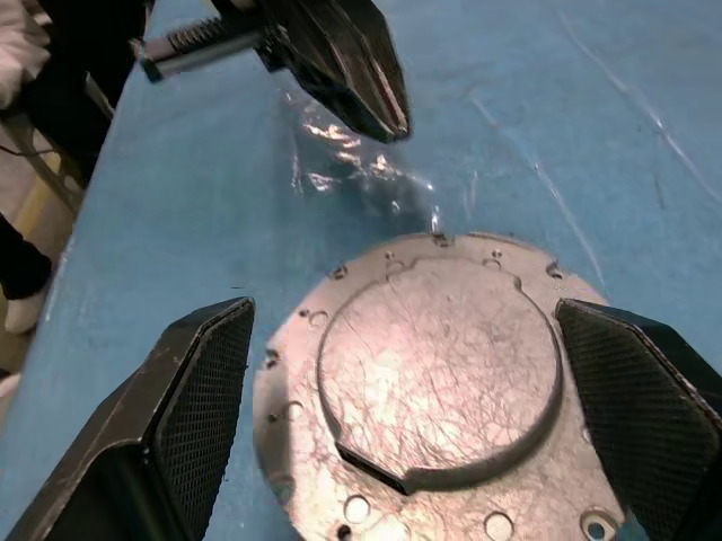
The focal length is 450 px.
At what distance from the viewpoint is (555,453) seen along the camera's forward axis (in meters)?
0.08

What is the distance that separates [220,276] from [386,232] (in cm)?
7.5

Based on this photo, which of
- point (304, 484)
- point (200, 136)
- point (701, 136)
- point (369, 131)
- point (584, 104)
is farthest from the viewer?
point (200, 136)

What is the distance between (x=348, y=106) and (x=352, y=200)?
2.96 inches

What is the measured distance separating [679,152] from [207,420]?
218 millimetres

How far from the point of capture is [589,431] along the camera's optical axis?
87mm

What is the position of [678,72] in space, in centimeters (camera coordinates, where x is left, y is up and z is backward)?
(-16.9, 10.6, -22.9)

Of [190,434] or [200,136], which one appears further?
[200,136]

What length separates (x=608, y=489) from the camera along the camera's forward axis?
79 mm

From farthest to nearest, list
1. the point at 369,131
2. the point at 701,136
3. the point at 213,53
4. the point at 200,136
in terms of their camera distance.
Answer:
the point at 200,136 → the point at 701,136 → the point at 213,53 → the point at 369,131

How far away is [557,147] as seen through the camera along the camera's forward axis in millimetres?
209

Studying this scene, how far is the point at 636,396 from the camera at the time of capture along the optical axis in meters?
0.07

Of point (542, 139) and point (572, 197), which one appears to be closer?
point (572, 197)

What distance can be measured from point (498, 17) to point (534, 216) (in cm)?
20.0

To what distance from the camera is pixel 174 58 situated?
0.526ft

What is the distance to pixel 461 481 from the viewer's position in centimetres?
8.1

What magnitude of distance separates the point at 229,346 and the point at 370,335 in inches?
1.21

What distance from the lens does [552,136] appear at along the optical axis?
215 millimetres

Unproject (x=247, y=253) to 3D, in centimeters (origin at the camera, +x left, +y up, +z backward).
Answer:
(4.8, 1.0, -20.0)

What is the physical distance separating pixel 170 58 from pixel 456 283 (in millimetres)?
133

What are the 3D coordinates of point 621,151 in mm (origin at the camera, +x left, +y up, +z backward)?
(-120, 56, -199)

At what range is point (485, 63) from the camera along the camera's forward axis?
0.888 ft

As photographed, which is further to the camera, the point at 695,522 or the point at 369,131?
the point at 369,131
